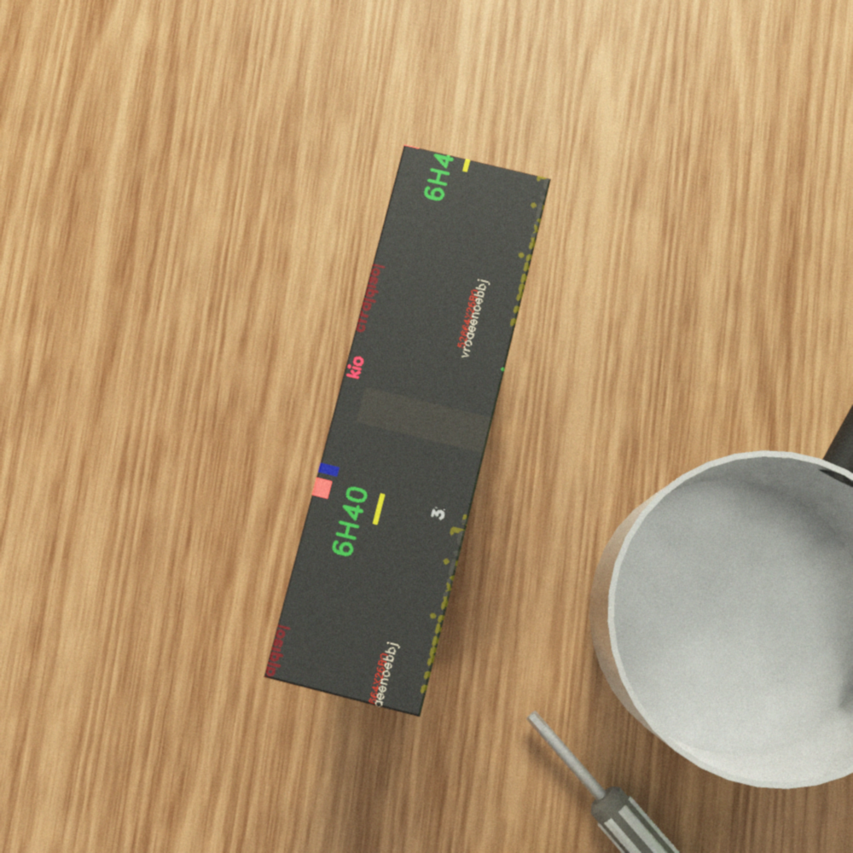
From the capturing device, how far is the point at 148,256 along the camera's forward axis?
29.11 inches

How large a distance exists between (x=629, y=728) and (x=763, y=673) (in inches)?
3.30

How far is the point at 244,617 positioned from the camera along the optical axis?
2.318ft

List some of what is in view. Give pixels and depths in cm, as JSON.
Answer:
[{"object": "pot", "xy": [739, 615], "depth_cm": 70.0}]

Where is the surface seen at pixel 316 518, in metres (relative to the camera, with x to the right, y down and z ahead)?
(-0.038, 0.031, 0.410)

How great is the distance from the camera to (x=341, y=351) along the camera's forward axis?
0.729 metres

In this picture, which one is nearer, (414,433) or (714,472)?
(414,433)

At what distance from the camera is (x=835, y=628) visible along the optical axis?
2.292 ft

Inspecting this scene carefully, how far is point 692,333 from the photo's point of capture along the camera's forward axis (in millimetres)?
729

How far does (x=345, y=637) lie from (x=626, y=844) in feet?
1.102

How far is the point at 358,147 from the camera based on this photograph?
2.456ft

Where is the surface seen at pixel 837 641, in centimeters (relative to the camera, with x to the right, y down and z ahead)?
(23.9, 12.5, 69.7)

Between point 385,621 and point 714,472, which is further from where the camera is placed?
point 714,472

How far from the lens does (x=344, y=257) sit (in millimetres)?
738

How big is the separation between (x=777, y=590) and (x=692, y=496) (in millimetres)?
74

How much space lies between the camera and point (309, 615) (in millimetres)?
405

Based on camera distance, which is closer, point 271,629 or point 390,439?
point 390,439

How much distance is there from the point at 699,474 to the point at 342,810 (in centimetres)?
28.0
